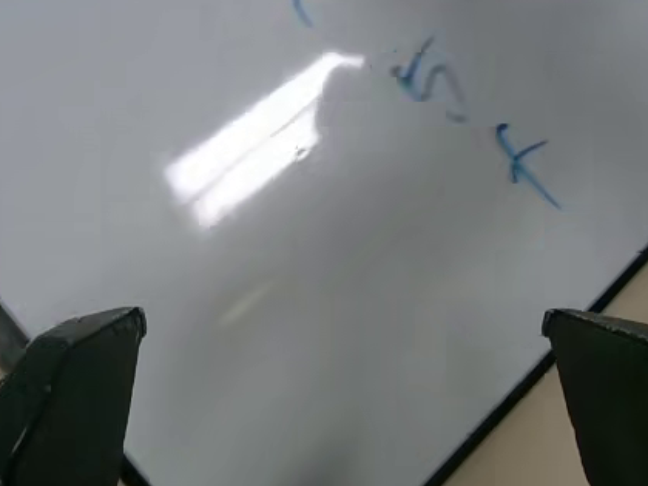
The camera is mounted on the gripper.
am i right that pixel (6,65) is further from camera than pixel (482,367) nope
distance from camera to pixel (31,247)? Estimated at 14.8 cm.
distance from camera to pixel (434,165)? Close to 18.9 cm.
